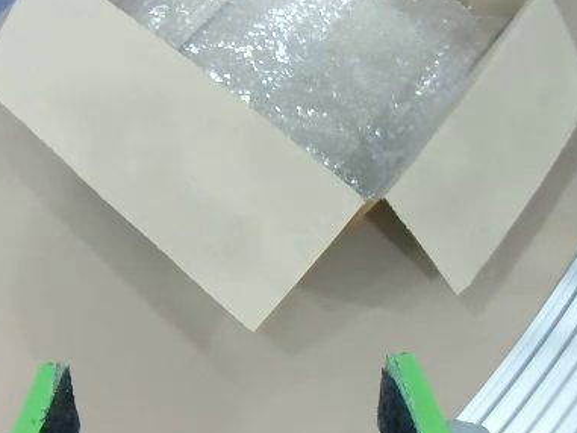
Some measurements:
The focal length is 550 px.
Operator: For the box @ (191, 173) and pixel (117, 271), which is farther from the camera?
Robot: pixel (117, 271)
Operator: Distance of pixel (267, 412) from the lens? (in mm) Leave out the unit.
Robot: 446
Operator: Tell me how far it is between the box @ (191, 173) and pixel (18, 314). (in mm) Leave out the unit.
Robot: 217
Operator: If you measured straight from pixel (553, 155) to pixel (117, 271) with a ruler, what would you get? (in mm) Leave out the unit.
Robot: 396
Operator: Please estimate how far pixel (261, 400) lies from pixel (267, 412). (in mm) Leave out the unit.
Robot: 12
